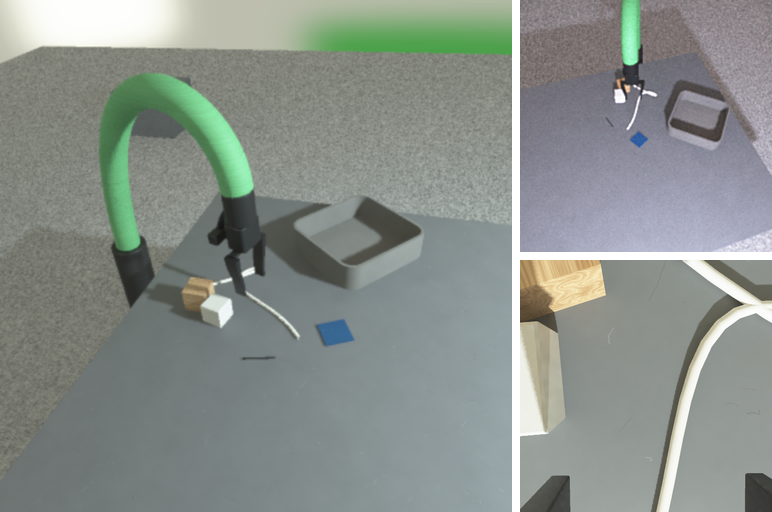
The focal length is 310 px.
<question>Given the point at <543, 287> and the point at <537, 462>, return the one farther from the camera.</question>
<answer>the point at <537, 462></answer>
<question>how far away is the point at <631, 403> from the camera in this shot</question>
<answer>0.174 meters</answer>
<question>What is the true 3D distance from the point at <631, 403> to the point at <634, 429>?</question>
<answer>0.015 meters</answer>
<question>Where along the depth axis is the point at <736, 456>, counting from the camera?</question>
<answer>0.181 meters</answer>
<question>Tell me the distance between the camera and the point at <718, 378>.</question>
<answer>0.178 meters</answer>
<question>Range to the point at <634, 429>?</question>
<answer>0.175 meters</answer>
<question>Camera distance of the point at <662, 312>?</question>
<answer>0.173 meters</answer>
